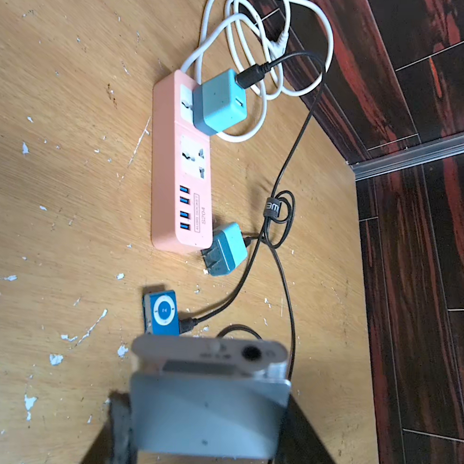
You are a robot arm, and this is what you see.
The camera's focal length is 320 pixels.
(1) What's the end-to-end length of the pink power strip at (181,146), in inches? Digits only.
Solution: 6.4
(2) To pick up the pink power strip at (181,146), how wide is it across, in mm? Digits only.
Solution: 56
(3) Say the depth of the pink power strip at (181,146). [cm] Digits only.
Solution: 28.6
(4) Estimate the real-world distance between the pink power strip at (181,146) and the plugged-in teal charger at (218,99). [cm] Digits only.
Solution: 5.2
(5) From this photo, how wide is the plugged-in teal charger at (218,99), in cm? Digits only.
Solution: 5.3
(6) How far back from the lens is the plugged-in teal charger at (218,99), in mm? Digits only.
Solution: 286
